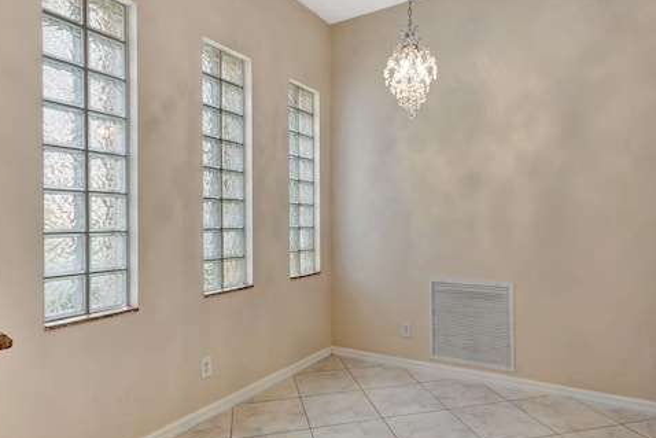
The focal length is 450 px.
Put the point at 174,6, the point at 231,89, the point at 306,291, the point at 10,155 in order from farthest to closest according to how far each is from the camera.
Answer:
the point at 306,291 > the point at 231,89 > the point at 174,6 > the point at 10,155

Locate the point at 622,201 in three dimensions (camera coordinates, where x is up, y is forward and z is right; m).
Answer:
(0.11, 2.70, 1.85)

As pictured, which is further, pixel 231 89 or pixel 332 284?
pixel 332 284

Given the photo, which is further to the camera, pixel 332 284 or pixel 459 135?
pixel 332 284

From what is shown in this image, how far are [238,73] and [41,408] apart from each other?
2194mm

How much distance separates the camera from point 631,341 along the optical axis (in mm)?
2680

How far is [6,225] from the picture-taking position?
182cm

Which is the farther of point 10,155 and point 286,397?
point 286,397

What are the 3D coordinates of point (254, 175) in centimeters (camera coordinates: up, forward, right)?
(30, 311, -50)

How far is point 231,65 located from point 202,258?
51.4 inches

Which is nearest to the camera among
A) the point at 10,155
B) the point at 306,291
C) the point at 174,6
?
the point at 10,155

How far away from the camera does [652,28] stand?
8.54 ft

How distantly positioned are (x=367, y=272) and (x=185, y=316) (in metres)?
1.66

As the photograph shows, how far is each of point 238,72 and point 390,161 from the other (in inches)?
53.6

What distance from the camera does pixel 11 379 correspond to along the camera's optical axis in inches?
72.2

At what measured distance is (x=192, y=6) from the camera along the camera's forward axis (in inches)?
104

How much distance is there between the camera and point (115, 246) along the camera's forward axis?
2291 millimetres

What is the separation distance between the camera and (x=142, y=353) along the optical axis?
2.34 metres

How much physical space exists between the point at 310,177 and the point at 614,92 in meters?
2.31

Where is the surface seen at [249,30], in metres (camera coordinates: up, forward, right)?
(1.27, 3.07, -0.53)

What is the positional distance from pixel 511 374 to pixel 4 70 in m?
3.34

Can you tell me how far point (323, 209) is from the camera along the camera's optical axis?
12.8 ft

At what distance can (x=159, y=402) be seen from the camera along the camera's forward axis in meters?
2.44
